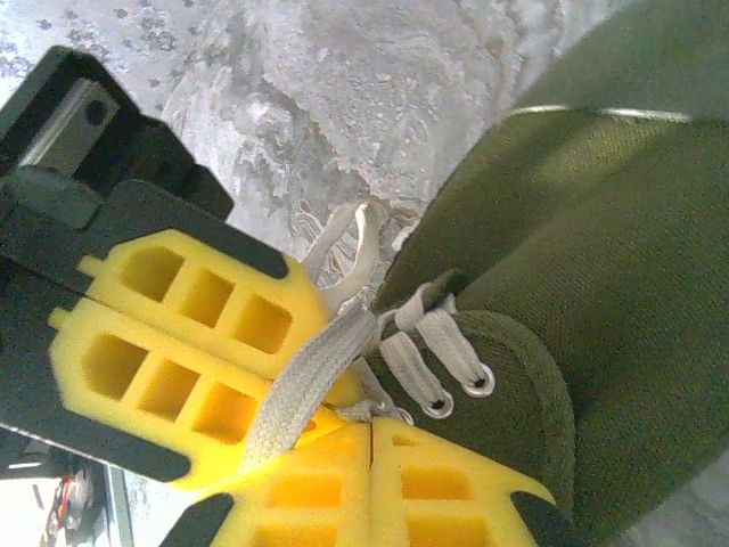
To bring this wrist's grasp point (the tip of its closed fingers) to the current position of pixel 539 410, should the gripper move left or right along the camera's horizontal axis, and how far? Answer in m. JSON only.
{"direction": "right", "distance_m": 0.034}

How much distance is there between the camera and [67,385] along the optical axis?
0.081 m

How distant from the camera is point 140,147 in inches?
4.81

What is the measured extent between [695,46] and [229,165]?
333 mm

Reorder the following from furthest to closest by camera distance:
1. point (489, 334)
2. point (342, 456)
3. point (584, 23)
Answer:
point (584, 23)
point (489, 334)
point (342, 456)

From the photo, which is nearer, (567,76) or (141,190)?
(141,190)

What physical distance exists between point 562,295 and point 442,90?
14.6 centimetres

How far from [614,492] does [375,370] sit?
5.4cm

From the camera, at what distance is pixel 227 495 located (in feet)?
0.209

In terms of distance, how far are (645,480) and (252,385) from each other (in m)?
0.076

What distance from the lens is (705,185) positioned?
0.286 feet

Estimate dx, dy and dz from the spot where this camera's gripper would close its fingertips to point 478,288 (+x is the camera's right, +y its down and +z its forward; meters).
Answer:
(0.026, -0.032, 0.014)

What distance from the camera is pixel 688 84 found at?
0.314ft

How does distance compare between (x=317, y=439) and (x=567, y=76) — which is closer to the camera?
(x=317, y=439)

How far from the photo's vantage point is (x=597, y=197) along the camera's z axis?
103mm

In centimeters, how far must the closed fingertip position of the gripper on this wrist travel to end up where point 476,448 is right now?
2.3

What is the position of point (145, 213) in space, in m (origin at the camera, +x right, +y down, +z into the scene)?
(-0.045, -0.012, 0.090)

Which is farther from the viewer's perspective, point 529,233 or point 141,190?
point 529,233

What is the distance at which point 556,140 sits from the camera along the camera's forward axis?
4.64 inches

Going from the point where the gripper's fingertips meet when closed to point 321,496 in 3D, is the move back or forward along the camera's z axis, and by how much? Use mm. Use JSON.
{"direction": "back", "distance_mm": 21}

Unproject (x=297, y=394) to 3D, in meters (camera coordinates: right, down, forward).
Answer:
(-0.013, 0.022, 0.083)

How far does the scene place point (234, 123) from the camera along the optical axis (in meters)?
0.388

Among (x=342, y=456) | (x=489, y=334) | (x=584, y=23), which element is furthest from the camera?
(x=584, y=23)

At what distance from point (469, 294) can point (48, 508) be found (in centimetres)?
55.6

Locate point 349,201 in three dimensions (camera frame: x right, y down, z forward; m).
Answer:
(-0.009, -0.039, 0.237)

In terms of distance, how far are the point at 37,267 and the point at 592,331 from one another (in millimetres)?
109

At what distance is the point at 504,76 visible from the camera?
0.183 meters
